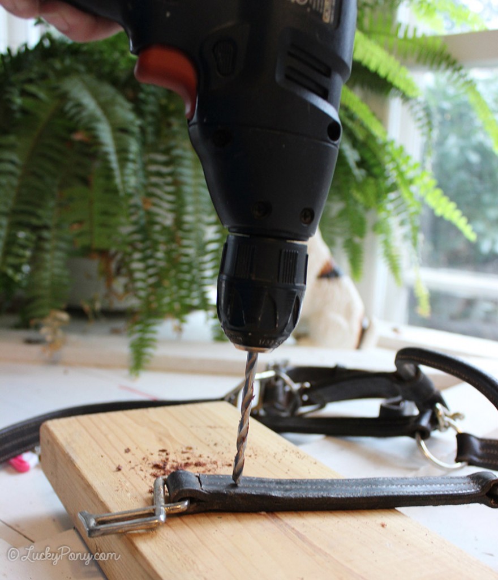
distance from the metal buckle at column 133, row 515 to the drill bit at column 244, row 416:
3 in
measured depth of the drill bit at column 244, row 416:
17 in
further back: the spot at column 477, row 408 or the metal buckle at column 133, row 515:
the spot at column 477, row 408
the spot at column 252, row 224 depth:
17 in
